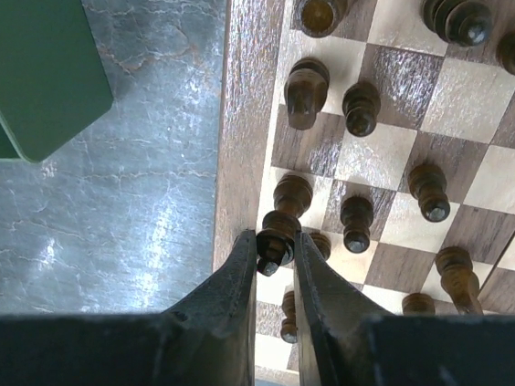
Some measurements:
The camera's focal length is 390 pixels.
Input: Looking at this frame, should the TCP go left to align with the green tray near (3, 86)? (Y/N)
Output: Y.
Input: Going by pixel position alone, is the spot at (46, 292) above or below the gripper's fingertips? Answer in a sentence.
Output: In the photo, the spot at (46, 292) is below the gripper's fingertips.
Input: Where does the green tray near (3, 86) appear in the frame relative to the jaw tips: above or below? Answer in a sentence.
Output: In the frame, the green tray near (3, 86) is above the jaw tips.
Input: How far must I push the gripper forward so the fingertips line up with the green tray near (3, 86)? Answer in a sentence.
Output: The remaining forward travel before the fingers are even with the green tray near (3, 86) is 3.9 centimeters.
